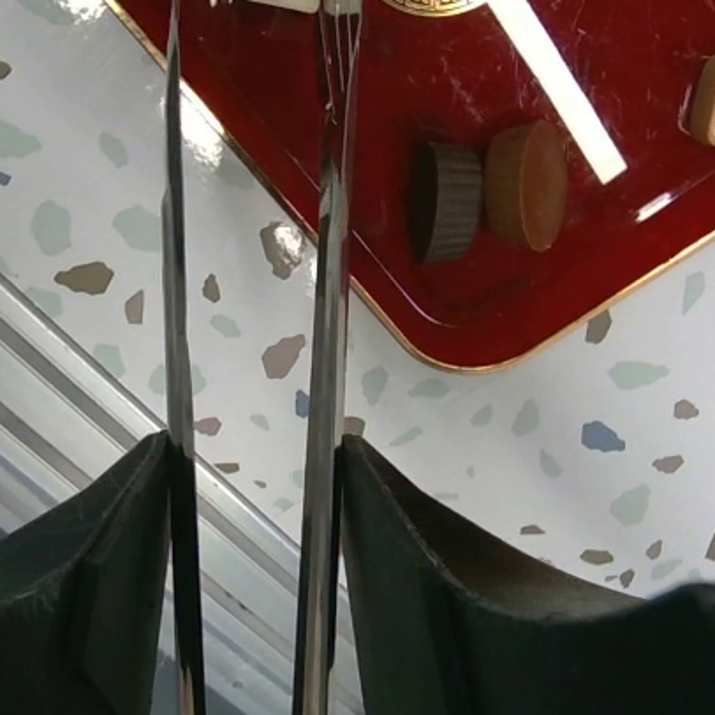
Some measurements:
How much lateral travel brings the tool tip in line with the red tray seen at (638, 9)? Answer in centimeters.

right: 10.5 cm

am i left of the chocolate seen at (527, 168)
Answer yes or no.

yes

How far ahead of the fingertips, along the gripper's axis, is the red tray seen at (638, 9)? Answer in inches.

approximately 4.6 in

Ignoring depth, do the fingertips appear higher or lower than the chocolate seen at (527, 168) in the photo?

lower

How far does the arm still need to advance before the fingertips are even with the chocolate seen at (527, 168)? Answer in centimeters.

approximately 8.2 cm

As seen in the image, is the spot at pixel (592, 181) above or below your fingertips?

above

